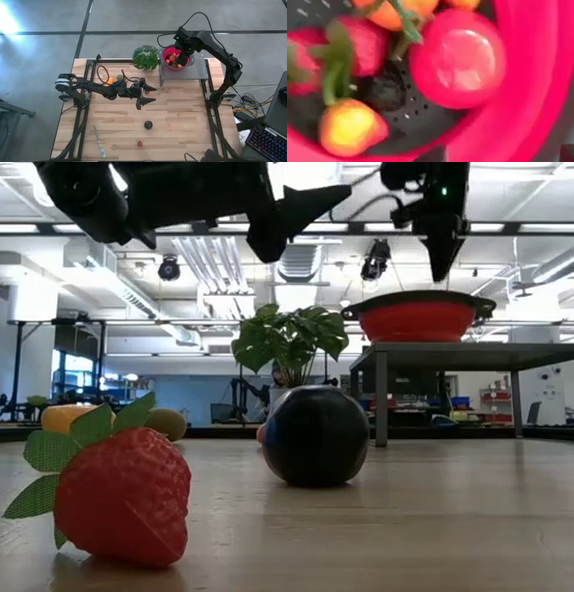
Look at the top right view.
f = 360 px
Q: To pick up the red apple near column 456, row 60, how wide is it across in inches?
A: 1.9 inches
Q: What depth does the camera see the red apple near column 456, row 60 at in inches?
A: 7.3 inches
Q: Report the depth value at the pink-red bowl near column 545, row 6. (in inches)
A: 7.6 inches
